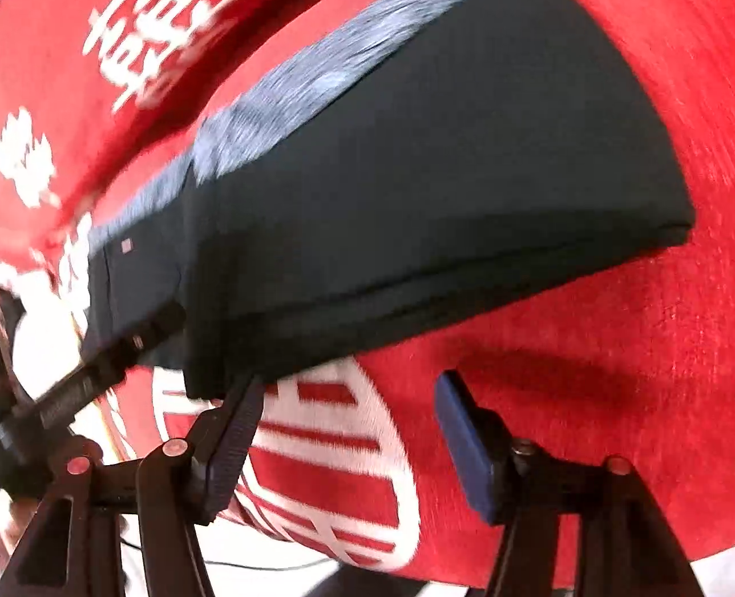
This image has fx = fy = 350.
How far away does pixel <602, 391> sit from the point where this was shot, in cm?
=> 12.3 centimeters
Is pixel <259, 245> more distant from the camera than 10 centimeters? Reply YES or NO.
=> YES
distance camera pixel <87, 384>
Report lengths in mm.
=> 121 millimeters
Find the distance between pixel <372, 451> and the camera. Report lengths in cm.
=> 18.3 centimeters
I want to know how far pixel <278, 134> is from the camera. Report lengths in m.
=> 0.182 meters
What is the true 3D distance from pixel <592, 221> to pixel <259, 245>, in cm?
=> 17.7 centimeters
